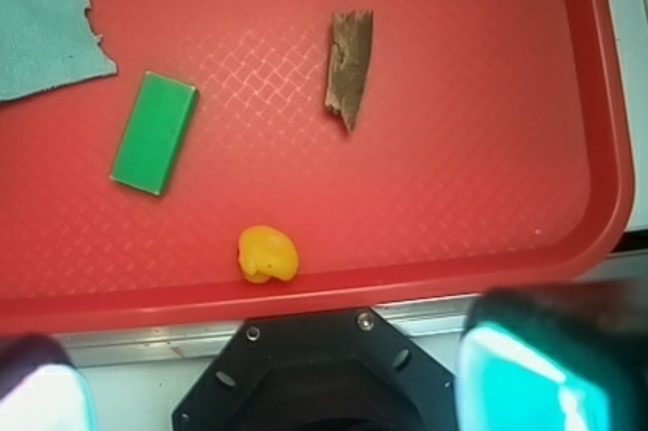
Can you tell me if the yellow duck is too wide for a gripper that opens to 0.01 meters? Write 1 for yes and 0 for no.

1

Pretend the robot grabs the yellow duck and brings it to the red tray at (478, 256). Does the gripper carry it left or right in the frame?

Right.

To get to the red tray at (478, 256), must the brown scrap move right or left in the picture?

Right.

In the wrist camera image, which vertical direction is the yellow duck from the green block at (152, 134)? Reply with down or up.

Down.

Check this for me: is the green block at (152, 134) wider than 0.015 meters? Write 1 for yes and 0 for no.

1

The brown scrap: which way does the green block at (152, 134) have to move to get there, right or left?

Right.

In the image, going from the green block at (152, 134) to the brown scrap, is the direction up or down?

Up.

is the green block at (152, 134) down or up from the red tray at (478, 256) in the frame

Up.

